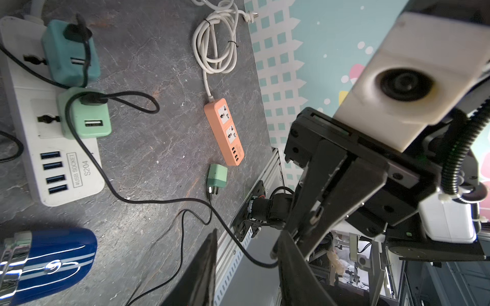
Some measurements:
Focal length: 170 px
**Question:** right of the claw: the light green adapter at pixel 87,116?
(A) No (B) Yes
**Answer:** A

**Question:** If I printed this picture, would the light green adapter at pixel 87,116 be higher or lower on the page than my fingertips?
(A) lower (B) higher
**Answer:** B

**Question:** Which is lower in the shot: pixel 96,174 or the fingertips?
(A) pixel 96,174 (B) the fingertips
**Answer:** B

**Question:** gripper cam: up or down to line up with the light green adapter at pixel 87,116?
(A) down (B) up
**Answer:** B

